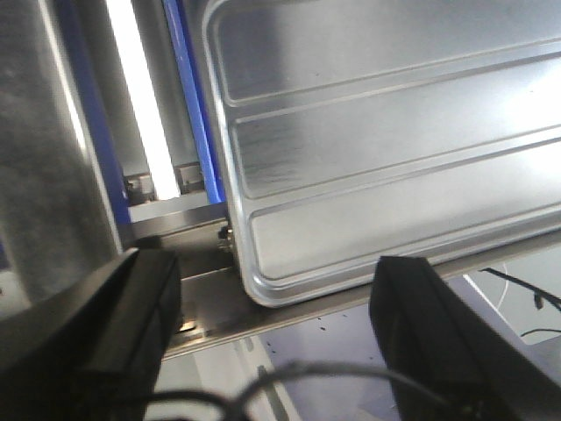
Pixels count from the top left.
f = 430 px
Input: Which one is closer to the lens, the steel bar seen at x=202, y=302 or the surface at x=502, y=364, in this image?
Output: the surface at x=502, y=364
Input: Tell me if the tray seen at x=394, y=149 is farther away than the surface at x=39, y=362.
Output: yes
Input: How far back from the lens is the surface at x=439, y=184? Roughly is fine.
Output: about 21 cm
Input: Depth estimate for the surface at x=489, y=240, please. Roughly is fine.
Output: about 21 cm
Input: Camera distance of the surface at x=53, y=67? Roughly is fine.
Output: about 14 cm
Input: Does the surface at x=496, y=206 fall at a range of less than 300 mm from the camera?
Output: yes
